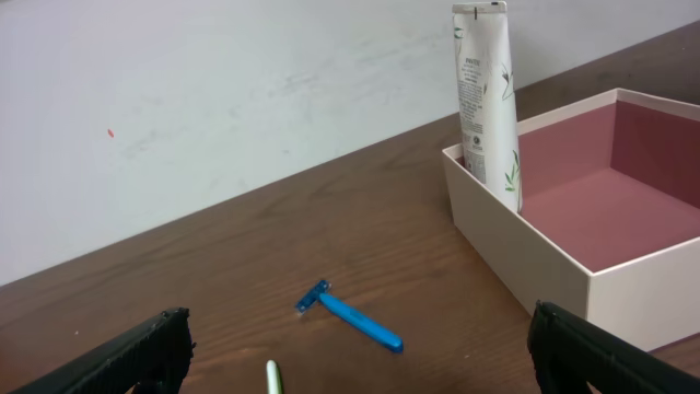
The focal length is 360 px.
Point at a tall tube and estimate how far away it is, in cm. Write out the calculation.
Pixel: (488, 99)
Edge pixels: (460, 109), (516, 106)
Size in pixels = √((516 − 460)² + (109 − 106)²) = 56 px
True size ≈ 4.8 cm
Depth = focal length × true size / size in pixels = 360 × 4.8 / 56 = 30.9 cm
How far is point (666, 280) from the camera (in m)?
0.19
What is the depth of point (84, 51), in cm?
47.4
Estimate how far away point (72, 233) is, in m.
0.57
